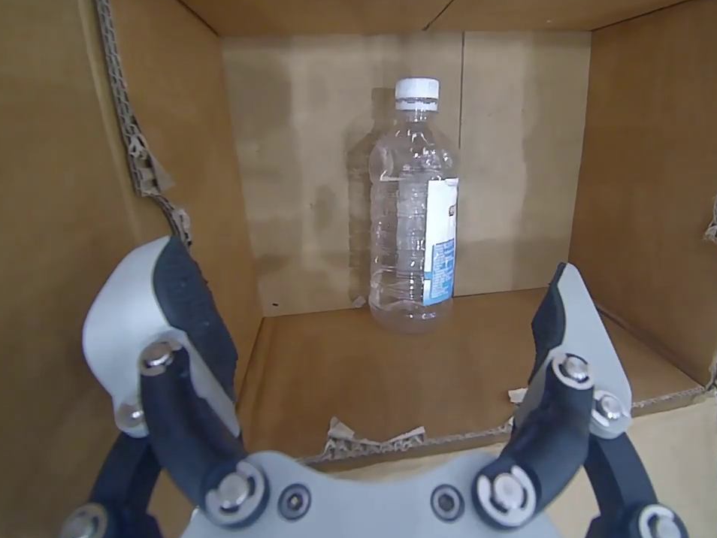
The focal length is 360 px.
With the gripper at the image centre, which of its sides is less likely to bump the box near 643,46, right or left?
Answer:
left
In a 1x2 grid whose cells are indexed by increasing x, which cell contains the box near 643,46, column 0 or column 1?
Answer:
column 1
